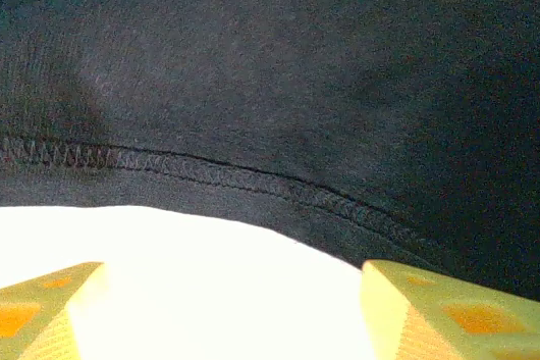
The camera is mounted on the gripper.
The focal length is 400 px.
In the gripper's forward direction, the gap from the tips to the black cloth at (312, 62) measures 0.035 m.
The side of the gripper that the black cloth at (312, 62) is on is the right.
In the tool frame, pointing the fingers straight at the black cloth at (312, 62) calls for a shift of 0.021 m right and 0.042 m up.
